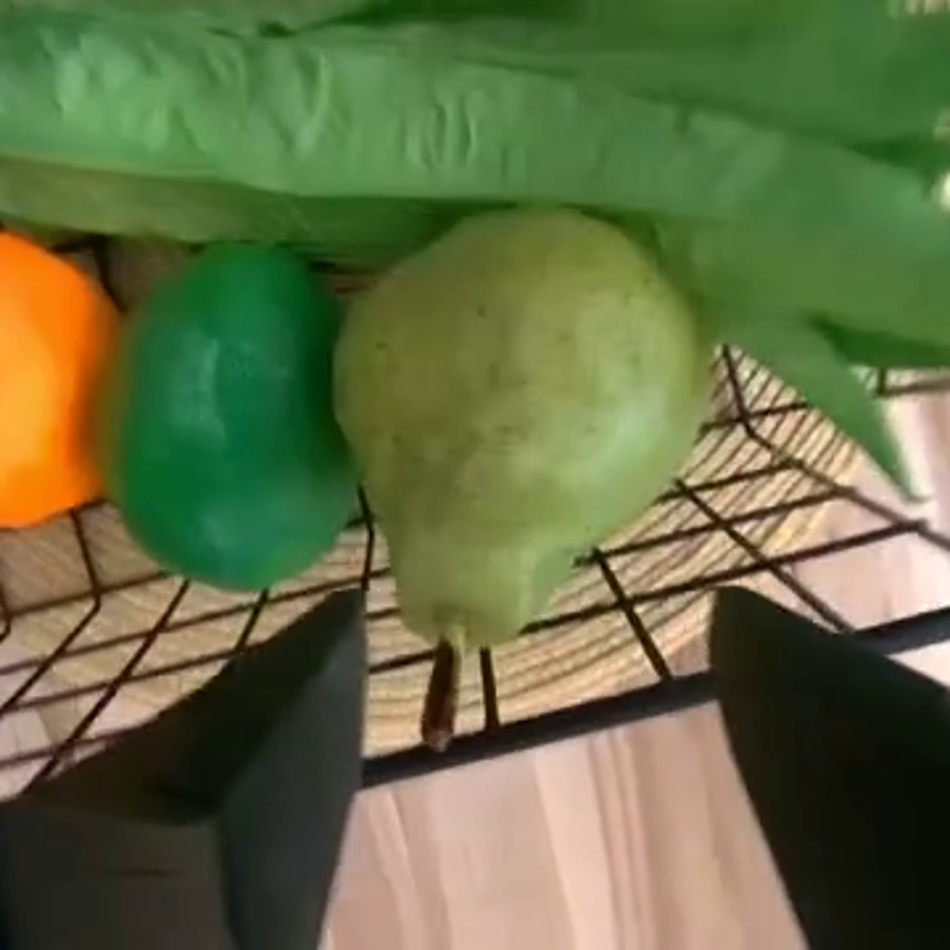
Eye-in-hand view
Find: distance between gripper tips and the round green fruit located at (225,410).
a. 16.9 centimeters
b. 9.6 centimeters
c. 29.7 centimeters
d. 52.2 centimeters
b

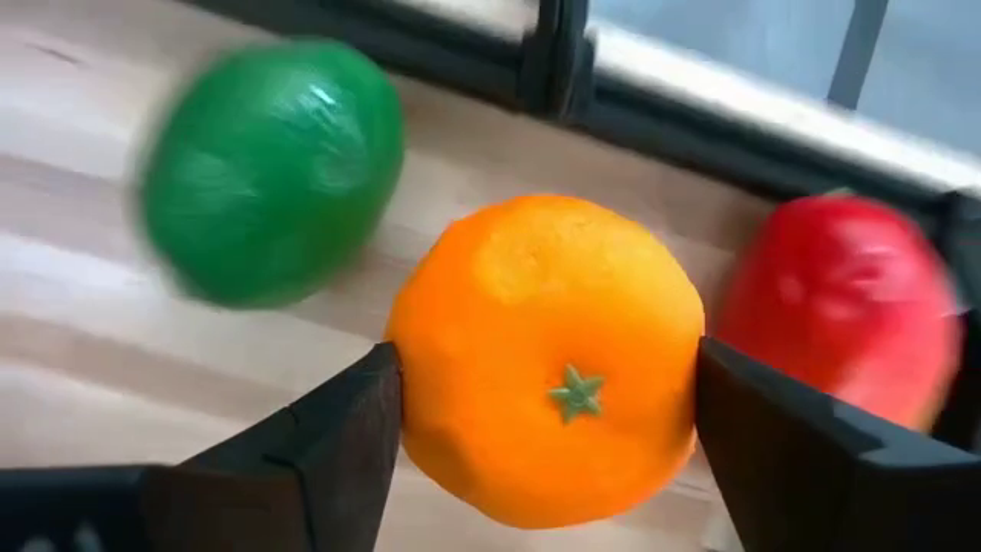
Find: distance between gripper tips and the orange located at (546,361). Answer in centimeters.
1.5 centimeters

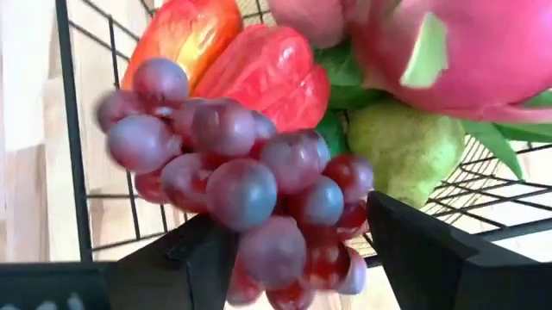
Find: distance between gripper tips and the red grapes located at (250,202).
a. 2.4 centimeters
b. 1.5 centimeters
c. 4.0 centimeters
d. 0.9 centimeters
c

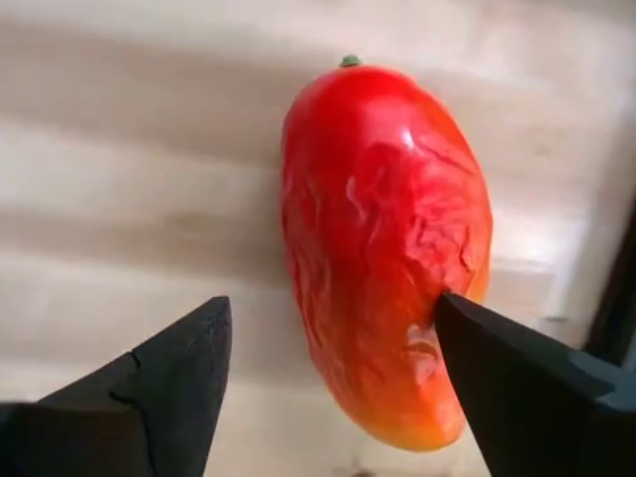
Find: distance between gripper tips and the red-orange mango-like fruit located at (388,245). Answer in centimeters.
2.1 centimeters

